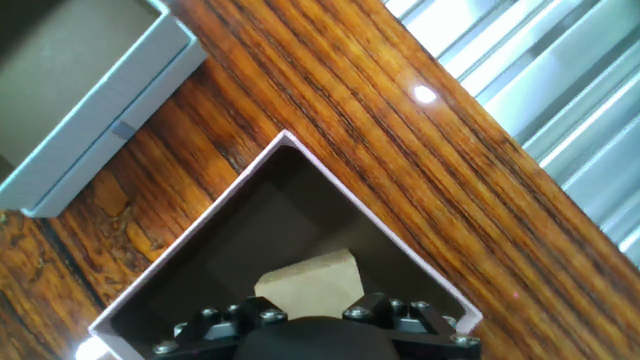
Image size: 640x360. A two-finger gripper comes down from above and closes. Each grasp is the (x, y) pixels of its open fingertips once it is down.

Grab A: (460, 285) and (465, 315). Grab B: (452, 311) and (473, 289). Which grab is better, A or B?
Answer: B

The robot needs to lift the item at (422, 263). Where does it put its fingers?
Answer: [[418, 288], [444, 254]]

